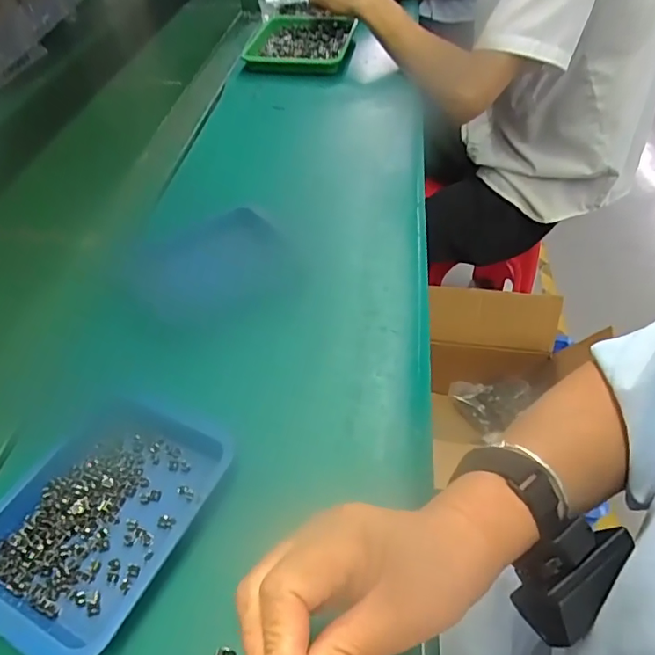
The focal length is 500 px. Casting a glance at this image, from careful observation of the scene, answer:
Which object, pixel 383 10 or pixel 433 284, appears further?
pixel 433 284

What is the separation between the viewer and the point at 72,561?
30.0cm

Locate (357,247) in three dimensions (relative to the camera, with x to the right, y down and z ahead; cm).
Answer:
(3.1, -8.3, 52.4)

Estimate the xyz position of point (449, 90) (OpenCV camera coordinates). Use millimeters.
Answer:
(184, -357, 768)

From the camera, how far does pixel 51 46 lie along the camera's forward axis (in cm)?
98.5

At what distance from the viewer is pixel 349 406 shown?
0.385 metres

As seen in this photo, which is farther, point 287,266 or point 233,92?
point 233,92

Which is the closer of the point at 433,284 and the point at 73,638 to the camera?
the point at 73,638

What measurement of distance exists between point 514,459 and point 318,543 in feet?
0.452

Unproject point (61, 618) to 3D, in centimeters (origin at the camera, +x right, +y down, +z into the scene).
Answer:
(-15.2, 16.6, 28.0)

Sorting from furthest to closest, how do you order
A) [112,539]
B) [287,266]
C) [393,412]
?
1. [287,266]
2. [393,412]
3. [112,539]

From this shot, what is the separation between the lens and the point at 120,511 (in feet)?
1.052

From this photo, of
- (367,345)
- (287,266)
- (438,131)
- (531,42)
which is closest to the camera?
(367,345)

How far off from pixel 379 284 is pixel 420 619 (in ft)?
1.029

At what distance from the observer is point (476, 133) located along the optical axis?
1.049m

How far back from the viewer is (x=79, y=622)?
278 mm

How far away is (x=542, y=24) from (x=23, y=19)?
2.847 ft

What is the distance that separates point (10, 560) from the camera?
0.983 feet

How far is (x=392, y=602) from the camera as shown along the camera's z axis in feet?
0.652

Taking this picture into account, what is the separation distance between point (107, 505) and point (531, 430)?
27.5cm

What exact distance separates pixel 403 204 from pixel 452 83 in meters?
0.317

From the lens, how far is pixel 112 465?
343 mm

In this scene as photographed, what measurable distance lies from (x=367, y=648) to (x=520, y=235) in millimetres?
945
